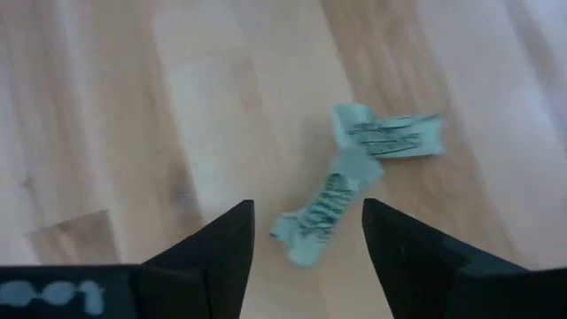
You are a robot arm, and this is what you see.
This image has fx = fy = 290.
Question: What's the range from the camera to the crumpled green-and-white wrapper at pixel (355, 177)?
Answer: 126 millimeters

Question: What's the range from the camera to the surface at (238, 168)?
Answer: 135 millimeters

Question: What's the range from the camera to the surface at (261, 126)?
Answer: 137 millimeters

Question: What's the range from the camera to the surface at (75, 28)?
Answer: 145 millimeters

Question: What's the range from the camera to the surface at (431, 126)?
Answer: 131 millimeters

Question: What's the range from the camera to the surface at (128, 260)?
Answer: 131 millimeters

